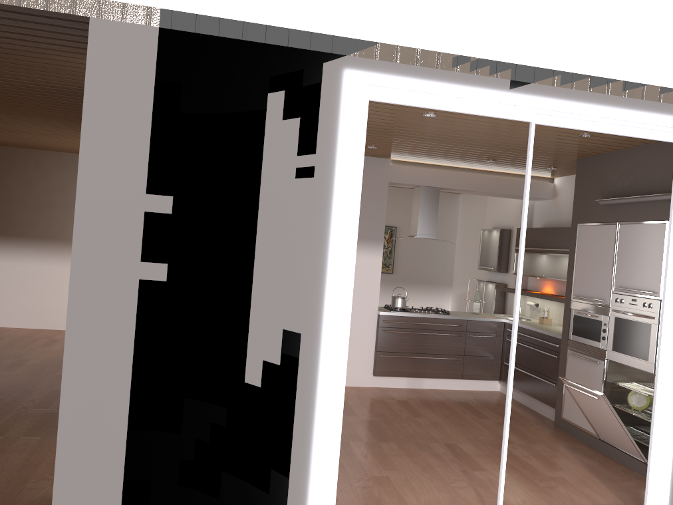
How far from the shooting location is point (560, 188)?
23.8 ft

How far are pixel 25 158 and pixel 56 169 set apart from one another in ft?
1.49

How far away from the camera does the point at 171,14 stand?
310cm

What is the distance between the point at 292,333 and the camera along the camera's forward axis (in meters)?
3.28

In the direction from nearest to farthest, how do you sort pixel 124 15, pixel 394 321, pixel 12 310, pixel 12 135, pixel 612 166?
pixel 124 15 → pixel 612 166 → pixel 394 321 → pixel 12 135 → pixel 12 310

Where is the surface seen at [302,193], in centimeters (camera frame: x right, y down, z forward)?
(-19, -32, 327)

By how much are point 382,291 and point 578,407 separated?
4.74 metres

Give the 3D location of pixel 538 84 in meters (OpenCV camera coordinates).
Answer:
(1.22, -1.01, 3.53)

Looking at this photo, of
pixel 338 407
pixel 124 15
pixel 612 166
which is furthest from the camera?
pixel 612 166

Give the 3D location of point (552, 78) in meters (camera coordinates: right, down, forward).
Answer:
(1.31, -1.05, 3.55)

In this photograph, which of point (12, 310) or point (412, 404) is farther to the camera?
point (12, 310)

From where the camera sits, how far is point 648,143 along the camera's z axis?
4.92m

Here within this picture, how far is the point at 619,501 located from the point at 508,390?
4.71ft

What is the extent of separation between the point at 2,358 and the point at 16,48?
4.46 meters

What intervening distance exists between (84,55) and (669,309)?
4082 millimetres

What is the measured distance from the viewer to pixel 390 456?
4.68 meters

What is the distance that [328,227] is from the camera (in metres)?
3.30

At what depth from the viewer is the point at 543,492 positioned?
4.21 metres

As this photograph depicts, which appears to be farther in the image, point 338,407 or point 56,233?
point 56,233

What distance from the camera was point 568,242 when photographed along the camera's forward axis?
253 inches

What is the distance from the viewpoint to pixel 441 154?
629 cm

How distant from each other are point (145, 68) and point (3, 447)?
2.96 meters
